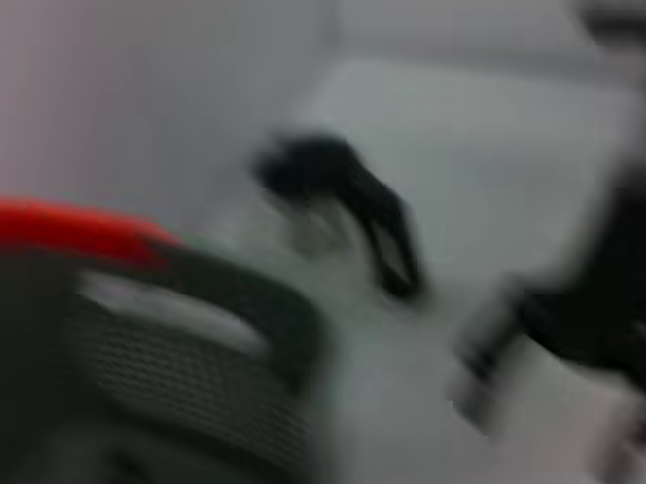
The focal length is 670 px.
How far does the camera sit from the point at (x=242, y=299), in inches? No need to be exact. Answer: 14in.
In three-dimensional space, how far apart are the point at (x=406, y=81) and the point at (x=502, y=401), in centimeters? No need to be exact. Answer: 48cm.
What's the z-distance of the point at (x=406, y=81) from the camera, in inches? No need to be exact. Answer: 34in.
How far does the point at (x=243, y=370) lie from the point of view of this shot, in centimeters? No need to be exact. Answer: 39cm.
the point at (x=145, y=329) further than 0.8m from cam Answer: No.
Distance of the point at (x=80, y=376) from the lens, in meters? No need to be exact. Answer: 0.45m.
